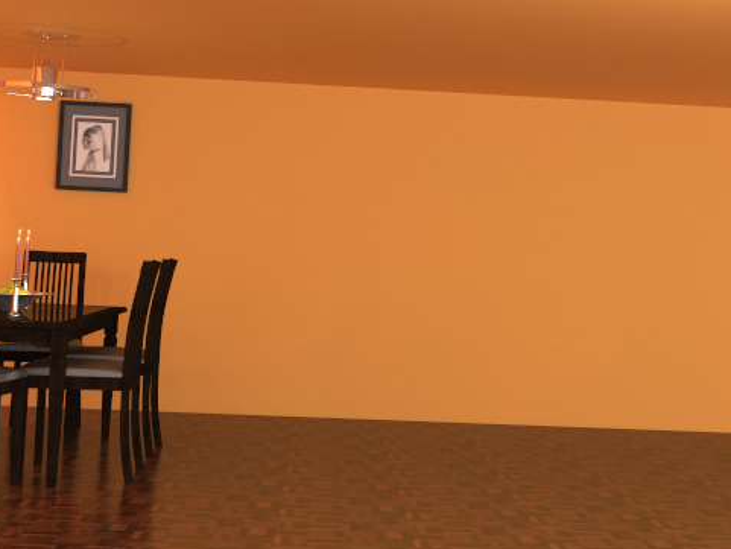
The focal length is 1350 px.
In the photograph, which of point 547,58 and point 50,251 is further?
point 50,251

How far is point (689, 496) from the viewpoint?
5124 millimetres

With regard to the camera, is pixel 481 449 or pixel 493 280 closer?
pixel 481 449

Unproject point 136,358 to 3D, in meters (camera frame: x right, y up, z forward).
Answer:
(-0.86, -0.31, 5.13)

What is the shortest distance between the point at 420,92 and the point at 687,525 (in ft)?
10.3

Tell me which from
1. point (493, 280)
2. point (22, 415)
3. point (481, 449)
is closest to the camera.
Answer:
point (22, 415)

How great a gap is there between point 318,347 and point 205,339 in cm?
58

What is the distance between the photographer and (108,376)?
4.94 metres

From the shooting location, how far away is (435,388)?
7.03 m

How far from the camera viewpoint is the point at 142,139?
22.8 ft

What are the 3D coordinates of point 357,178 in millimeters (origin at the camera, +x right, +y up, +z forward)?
(-38, 498, 6990)

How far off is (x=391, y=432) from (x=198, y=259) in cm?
136

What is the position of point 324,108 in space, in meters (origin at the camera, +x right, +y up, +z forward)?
(-0.21, 0.86, 6.98)

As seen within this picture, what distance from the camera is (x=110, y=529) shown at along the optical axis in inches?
164

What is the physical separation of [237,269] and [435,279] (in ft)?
3.35

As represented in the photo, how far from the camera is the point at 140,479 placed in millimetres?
5027

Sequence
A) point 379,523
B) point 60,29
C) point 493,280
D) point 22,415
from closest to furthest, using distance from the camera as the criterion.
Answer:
1. point 379,523
2. point 22,415
3. point 60,29
4. point 493,280

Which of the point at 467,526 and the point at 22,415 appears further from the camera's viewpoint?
the point at 22,415

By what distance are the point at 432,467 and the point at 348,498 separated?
2.65 feet

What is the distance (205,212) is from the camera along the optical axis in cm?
697

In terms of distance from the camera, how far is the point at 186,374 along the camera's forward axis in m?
6.99

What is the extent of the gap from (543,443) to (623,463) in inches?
23.1

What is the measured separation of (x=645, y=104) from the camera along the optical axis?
7024 millimetres
